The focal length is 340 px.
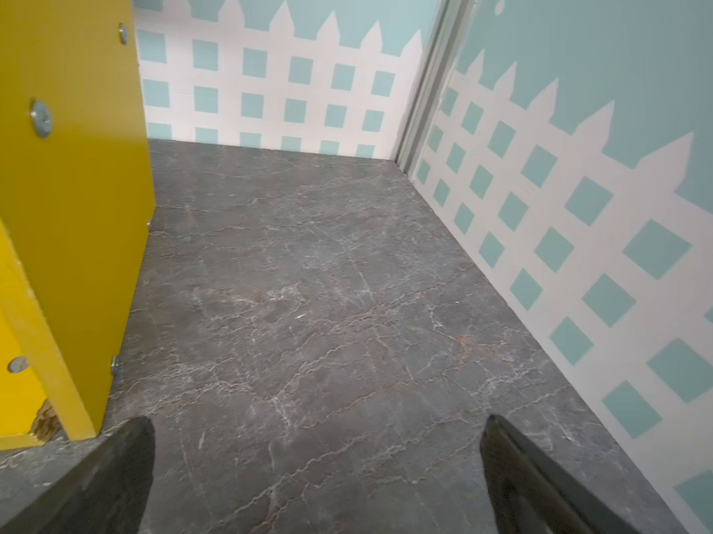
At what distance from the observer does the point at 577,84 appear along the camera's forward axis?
315mm

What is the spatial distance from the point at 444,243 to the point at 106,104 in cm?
32.2

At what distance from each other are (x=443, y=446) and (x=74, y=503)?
19.0cm

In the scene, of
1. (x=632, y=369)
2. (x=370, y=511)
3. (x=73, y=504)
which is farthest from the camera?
(x=632, y=369)

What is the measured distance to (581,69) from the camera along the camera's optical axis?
0.312 m

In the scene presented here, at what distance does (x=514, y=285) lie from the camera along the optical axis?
38.9 centimetres

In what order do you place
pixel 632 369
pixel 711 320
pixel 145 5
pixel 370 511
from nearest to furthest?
pixel 370 511, pixel 711 320, pixel 632 369, pixel 145 5

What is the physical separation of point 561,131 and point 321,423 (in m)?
0.320

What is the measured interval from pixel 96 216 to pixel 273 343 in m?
0.125

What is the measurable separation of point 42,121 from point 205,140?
385 millimetres

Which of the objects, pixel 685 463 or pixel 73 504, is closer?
pixel 73 504

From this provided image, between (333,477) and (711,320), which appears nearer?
(333,477)

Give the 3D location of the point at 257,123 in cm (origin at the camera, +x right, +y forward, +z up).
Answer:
(-14.2, 45.6, 19.1)

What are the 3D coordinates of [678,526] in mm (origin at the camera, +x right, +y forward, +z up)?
(180, 223, -137)

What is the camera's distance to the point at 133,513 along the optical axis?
0.272ft

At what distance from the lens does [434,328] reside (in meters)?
0.282

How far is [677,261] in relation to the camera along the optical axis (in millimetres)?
262

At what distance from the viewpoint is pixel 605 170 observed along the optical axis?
301 millimetres

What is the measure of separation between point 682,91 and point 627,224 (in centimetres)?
8.9

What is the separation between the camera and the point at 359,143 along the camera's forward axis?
20.72 inches

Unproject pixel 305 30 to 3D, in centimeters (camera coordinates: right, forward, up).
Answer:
(-6.6, 40.7, 28.0)

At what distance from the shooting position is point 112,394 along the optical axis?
17.1 centimetres
